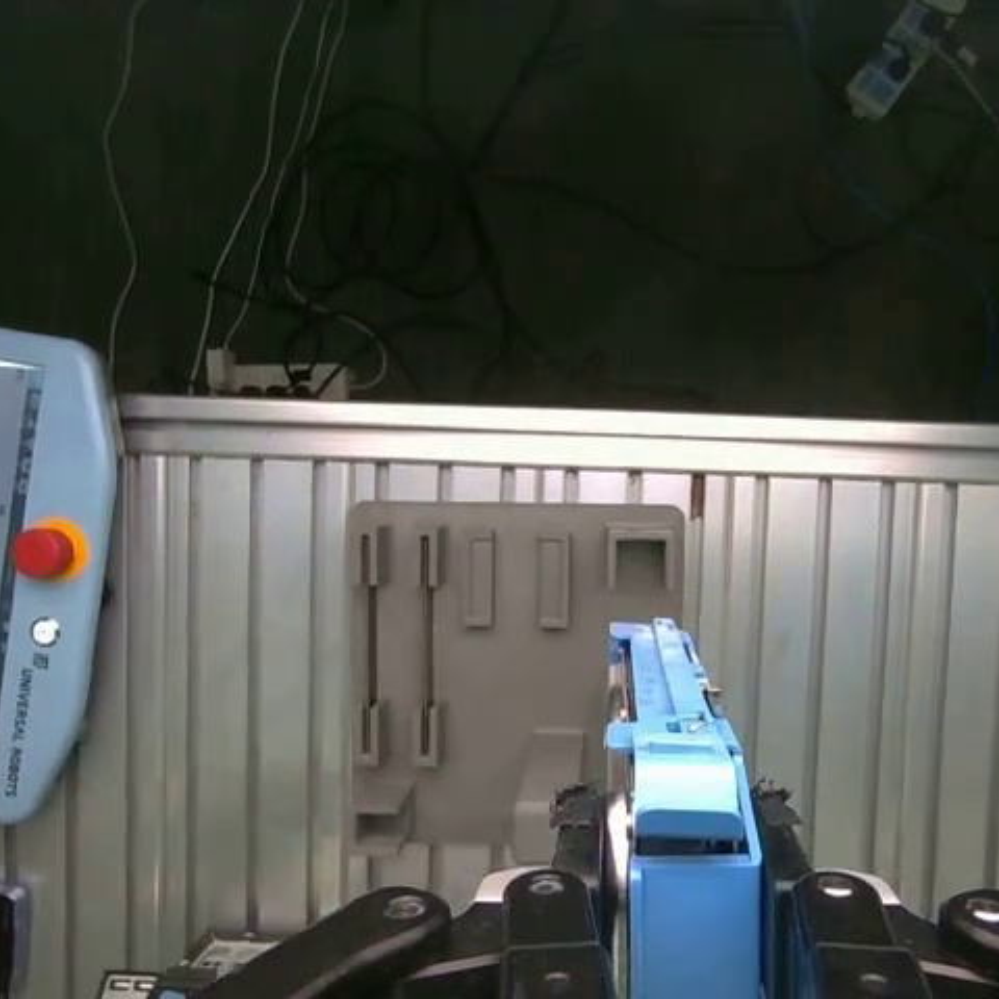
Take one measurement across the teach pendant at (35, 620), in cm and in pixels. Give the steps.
Physical size: about 28.9 cm
Edge pixels: (35, 334), (35, 812)
Apparent size = 812 - 334 = 478 px
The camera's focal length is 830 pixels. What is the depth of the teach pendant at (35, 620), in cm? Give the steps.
Distance = focal length * physical size / apparent size = 830 * 28.9 / 478 = 50.2 cm
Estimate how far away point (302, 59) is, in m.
1.334
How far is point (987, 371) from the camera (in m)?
1.350
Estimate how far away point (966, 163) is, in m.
1.324
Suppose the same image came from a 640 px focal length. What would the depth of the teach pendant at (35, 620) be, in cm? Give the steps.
Distance = focal length * physical size / apparent size = 640 * 28.9 / 478 = 38.7 cm
